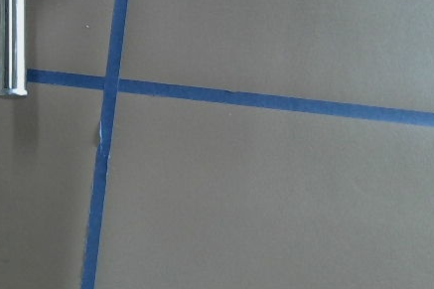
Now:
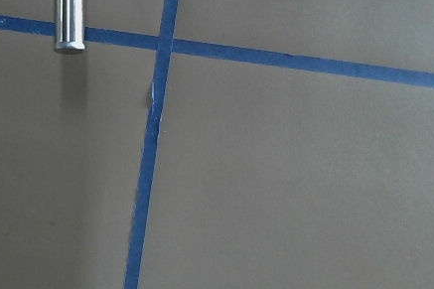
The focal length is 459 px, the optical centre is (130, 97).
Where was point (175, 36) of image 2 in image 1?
[121, 76]
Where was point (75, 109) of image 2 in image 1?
[27, 149]
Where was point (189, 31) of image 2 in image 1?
[134, 71]
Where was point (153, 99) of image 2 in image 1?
[101, 137]
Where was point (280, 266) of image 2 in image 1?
out of view
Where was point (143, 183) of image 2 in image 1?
[93, 219]
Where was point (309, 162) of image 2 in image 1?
[252, 194]
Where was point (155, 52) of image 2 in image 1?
[102, 92]
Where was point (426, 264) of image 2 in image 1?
out of view
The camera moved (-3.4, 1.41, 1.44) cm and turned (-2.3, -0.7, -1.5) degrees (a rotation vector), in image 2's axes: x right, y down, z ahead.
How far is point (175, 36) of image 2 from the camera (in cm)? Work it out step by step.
In image 1: (121, 76)
Lens distortion: small
Without the rotation = (121, 76) rotated by (2.3, 0.7, 1.5) degrees = (127, 57)
Disparity in x = 127 - 175 = -48 px
Pixels from centre = 127 - 130 = -3 px
Depth = (focal length * move right - pixels from centre * move ahead) / disparity = (459 * (-3.4) - (-3) * 1.44) / (-48) = (-1560.6 - (-4.32)) / (-48) = -1556.28 / (-48) = 32.4 cm
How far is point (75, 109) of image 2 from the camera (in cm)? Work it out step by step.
In image 1: (27, 149)
Lens distortion: small
Without the rotation = (27, 149) rotated by (2.3, 0.7, 1.5) degrees = (32, 128)
Disparity in x = 32 - 75 = -43 px
Pixels from centre = 32 - 130 = -98 px
Depth = (focal length * move right - pixels from centre * move ahead) / disparity = (459 * (-3.4) - (-98) * 1.44) / (-43) = (-1560.6 - (-141.12)) / (-43) = -1419.48 / (-43) = 33.0 cm
